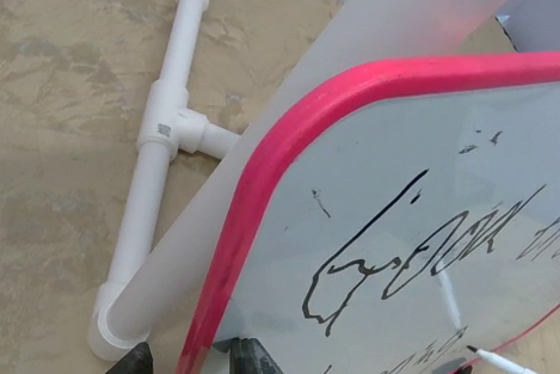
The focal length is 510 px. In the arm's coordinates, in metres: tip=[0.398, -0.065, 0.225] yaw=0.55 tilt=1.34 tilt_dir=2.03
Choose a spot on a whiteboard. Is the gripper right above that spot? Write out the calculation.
Whiteboard: at (487, 170)
Spot straight below the gripper: (198, 348)
Offset right in the image ≈ 0.068 m
Offset up in the image ≈ 0.045 m
Image right, in the arm's axes = (cos(yaw), sin(yaw)) = (cos(0.55), sin(0.55)) = (0.853, 0.523)
Image up, in the arm's axes = (-sin(yaw), cos(yaw)) = (-0.523, 0.853)
Move = offset right · image right + offset up · image up = 0.068 · (0.853, 0.523) + 0.045 · (-0.523, 0.853) = (0.034, 0.074) m
Target = tip + move = (0.398, -0.065) + (0.034, 0.074) = (0.432, 0.009) m
Distance to move = √(0.034² + 0.074²) = 0.081 m
Lined up (within 0.02 m)? 0.081 ≥ 0.02, so no
